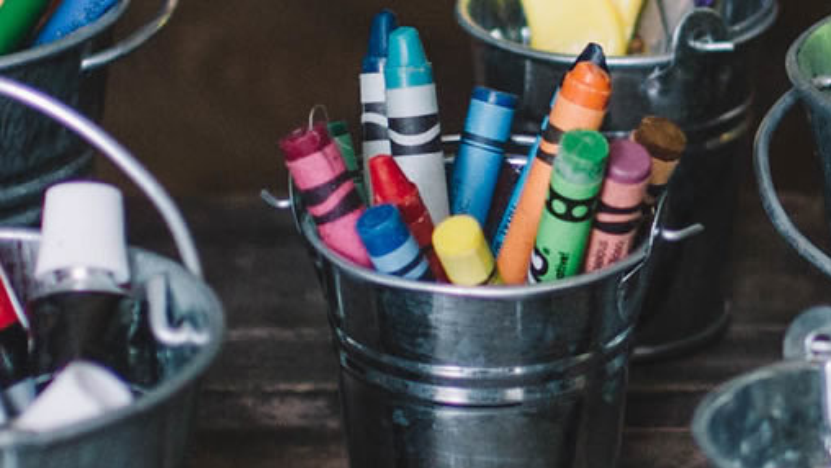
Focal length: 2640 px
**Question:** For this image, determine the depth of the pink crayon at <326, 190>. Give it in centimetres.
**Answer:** About 46.7 centimetres

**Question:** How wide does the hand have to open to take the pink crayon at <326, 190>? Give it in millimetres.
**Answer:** About 9 millimetres

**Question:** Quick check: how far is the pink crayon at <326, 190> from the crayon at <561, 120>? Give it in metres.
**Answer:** About 0.044 metres

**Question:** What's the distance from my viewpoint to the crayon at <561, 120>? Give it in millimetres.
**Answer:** About 470 millimetres

